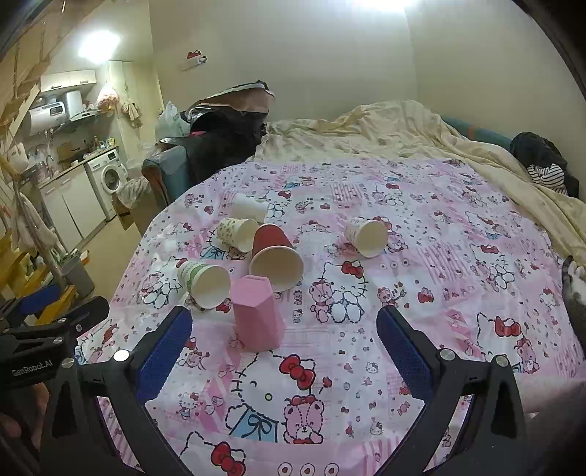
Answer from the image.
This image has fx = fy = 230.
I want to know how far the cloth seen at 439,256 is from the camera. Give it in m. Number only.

0.349

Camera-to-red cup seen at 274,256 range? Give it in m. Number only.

0.340

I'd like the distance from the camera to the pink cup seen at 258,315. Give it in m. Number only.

0.239

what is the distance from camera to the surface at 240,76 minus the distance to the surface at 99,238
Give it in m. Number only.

-0.527

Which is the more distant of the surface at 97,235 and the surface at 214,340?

surface at 97,235

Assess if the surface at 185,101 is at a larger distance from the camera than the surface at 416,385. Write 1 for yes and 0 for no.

1

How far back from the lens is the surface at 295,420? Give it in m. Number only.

0.186

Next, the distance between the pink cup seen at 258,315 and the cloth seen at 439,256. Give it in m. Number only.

0.342

